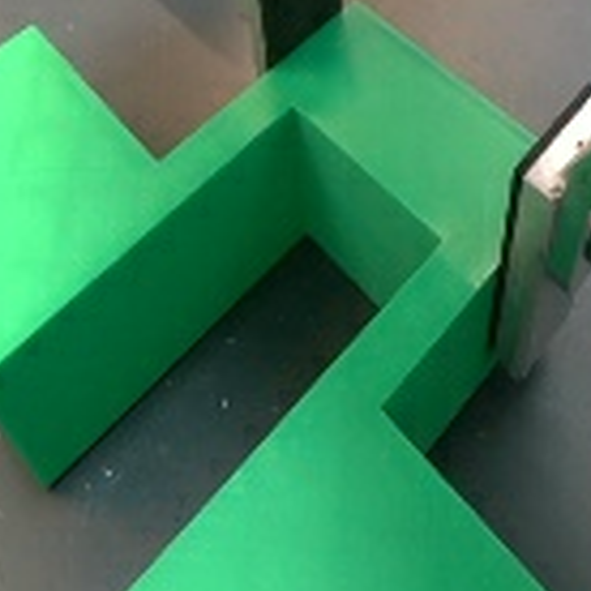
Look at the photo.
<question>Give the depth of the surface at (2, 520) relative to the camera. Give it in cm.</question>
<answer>Estimated at 14.0 cm.</answer>
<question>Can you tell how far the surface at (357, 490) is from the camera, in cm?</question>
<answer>The depth is 11.3 cm.</answer>
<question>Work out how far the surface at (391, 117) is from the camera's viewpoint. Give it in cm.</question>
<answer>The depth is 15.6 cm.</answer>
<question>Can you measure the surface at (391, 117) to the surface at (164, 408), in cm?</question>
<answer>About 7.1 cm.</answer>
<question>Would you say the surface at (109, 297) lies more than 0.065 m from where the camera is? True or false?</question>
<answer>True.</answer>
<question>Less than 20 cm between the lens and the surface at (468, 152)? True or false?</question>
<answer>True.</answer>
